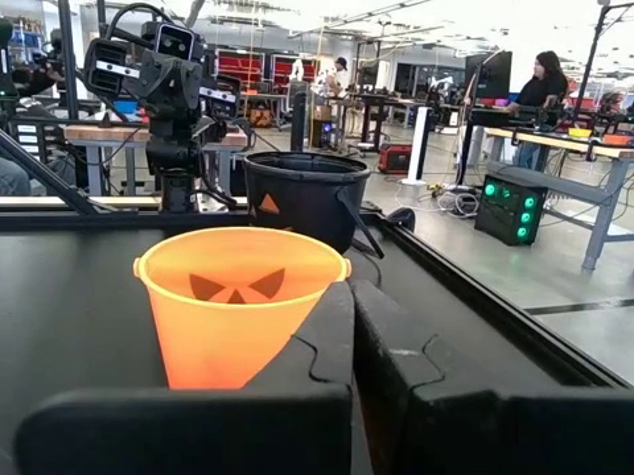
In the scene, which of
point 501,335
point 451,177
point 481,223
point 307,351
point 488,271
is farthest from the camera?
point 451,177

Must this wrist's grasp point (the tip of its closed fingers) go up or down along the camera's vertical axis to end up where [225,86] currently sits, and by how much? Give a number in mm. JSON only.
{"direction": "up", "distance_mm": 230}

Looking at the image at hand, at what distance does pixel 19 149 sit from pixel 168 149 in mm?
211

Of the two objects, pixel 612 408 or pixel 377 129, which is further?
pixel 377 129

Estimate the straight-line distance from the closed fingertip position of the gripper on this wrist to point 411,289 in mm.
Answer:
458

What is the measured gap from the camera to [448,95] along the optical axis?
4991 millimetres

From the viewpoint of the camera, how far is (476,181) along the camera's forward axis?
14.785ft

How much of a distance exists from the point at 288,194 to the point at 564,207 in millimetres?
4005

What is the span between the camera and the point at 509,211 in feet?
11.123

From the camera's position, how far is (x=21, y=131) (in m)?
1.951

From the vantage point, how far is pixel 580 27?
4.148m

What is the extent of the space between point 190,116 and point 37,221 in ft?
0.944

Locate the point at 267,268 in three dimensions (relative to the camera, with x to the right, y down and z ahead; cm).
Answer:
(-4.4, 2.7, 37.6)

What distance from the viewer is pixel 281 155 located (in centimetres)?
66.2

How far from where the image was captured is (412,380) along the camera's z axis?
2.46 inches

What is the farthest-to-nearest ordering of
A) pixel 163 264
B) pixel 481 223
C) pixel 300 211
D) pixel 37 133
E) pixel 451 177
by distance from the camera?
pixel 451 177, pixel 481 223, pixel 37 133, pixel 300 211, pixel 163 264

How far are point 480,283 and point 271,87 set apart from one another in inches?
189.15

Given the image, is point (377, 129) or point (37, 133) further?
point (377, 129)

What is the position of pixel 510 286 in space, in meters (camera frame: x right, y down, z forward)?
(1.170, 0.299, 2.617)

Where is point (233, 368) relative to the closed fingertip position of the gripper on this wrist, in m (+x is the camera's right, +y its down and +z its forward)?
(-0.060, 0.063, 0.156)

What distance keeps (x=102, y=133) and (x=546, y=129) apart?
10.310 feet

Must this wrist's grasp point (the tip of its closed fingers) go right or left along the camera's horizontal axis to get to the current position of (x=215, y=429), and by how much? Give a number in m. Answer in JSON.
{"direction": "left", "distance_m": 0.016}

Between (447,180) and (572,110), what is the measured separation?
1.501m

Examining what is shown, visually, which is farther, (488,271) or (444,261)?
(488,271)

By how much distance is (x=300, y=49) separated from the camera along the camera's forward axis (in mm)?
4936

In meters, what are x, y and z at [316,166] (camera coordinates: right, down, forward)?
(-0.001, -0.110, 0.669)

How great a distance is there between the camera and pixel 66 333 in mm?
396
